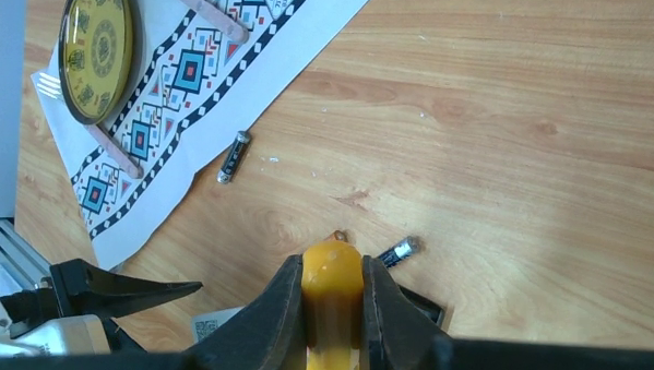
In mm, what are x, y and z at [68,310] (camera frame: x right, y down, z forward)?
(-138, 67, 245)

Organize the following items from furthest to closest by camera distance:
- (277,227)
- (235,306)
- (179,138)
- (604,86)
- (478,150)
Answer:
(179,138)
(235,306)
(277,227)
(478,150)
(604,86)

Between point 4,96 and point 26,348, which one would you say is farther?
point 4,96

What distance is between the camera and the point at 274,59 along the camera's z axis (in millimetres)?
319

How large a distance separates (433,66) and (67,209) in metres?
0.483

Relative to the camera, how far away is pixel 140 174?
0.432 m

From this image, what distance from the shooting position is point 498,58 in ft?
0.731

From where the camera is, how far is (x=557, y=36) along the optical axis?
206mm

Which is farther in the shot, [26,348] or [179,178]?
[179,178]

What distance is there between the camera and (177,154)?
0.389m

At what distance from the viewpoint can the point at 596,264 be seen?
0.635 ft

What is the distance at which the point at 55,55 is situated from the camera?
54.6 centimetres

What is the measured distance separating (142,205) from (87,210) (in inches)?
3.65

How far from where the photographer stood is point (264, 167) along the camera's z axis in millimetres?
328

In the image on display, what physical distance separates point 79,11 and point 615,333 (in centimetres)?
53.8

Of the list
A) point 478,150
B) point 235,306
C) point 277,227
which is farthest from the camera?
point 235,306

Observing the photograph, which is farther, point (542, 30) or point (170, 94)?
point (170, 94)

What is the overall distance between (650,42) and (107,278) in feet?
1.004

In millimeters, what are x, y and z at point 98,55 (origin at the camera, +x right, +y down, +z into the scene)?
(-229, -130, 479)

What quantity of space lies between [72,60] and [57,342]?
39.8cm

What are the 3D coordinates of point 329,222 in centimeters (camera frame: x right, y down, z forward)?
(0.1, 2.3, 29.0)

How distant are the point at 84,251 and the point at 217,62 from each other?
301 mm

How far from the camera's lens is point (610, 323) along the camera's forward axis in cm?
18.9
